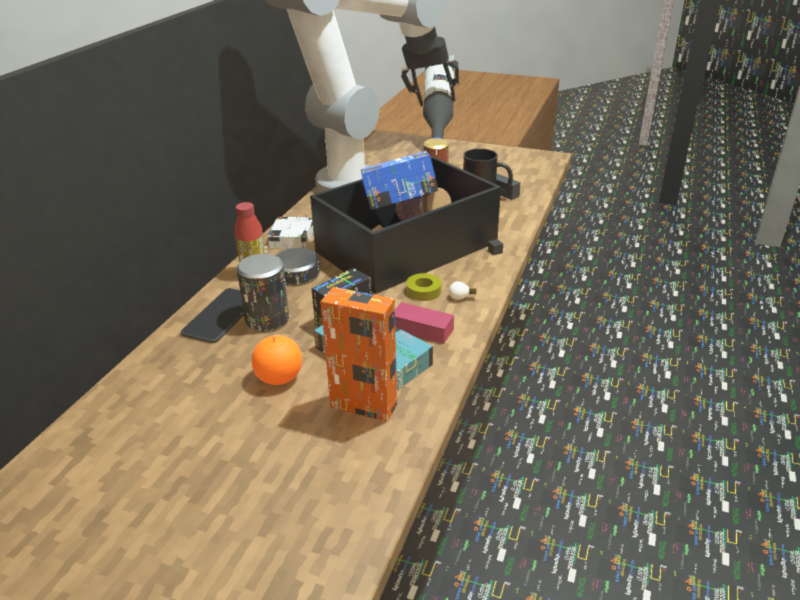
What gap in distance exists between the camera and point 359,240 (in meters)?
1.25

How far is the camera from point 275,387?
3.496 feet

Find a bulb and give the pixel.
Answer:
[460, 291]

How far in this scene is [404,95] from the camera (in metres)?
2.58

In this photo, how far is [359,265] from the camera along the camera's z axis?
1.28 metres

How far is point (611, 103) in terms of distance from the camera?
4133 mm

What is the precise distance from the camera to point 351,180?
1598 millimetres

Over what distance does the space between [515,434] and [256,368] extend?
103.2 centimetres

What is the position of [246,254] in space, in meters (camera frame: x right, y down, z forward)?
(-0.274, -0.081, 1.284)

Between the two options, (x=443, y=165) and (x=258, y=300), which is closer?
(x=258, y=300)

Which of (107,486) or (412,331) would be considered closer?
(107,486)

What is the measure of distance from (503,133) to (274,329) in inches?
52.01

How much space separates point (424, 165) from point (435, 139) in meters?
0.24

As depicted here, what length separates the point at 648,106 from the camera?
347.3 cm

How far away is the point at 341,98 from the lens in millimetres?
1483

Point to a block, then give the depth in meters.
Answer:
[424,322], 1.148 meters

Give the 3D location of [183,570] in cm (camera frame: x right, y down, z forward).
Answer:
(-24.2, 30.3, 80.4)

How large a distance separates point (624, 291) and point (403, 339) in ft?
5.16

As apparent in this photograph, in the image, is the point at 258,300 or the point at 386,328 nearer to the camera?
the point at 386,328
